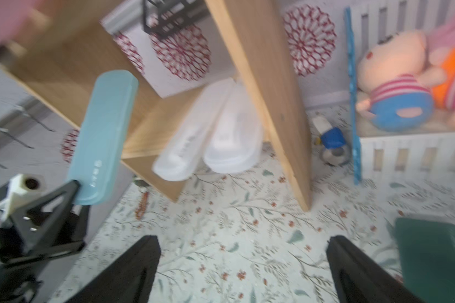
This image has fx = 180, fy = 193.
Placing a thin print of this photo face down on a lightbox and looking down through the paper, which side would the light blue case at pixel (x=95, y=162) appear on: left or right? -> right
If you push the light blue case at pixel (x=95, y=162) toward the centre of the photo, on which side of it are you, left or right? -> left
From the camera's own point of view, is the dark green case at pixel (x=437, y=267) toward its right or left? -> right
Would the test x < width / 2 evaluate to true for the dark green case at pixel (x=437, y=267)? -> no
